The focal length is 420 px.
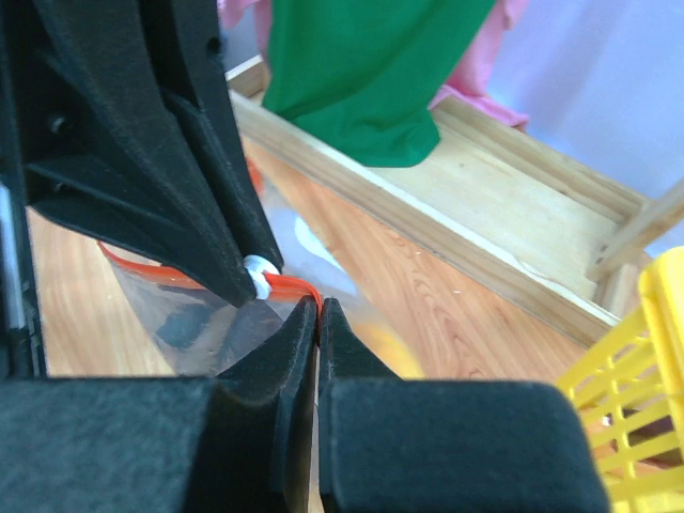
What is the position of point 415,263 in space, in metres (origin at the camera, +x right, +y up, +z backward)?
(0.090, -0.011, -0.489)

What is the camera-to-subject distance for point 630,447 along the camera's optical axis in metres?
0.228

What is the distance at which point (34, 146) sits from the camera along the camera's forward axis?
0.369ft

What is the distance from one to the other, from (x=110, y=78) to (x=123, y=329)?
0.360m

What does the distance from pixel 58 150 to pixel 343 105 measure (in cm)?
47.3

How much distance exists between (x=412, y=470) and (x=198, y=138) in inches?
4.38

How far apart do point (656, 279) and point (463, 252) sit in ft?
0.825

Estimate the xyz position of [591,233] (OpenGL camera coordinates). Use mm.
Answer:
(341, 27, -556)

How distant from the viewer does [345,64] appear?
48.1cm

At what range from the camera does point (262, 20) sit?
0.438 m

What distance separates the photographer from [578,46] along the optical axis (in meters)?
0.583

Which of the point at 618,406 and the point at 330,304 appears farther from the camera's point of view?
the point at 618,406

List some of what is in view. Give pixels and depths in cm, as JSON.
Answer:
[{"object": "slider", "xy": [259, 275], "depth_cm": 14.6}, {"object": "zipper", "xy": [291, 285], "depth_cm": 14.9}]

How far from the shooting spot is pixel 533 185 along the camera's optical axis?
1.948 ft

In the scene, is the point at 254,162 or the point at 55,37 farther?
the point at 254,162

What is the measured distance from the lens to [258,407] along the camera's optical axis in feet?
0.137

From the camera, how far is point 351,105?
553mm

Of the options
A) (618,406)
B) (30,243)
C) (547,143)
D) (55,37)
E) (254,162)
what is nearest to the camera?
(55,37)
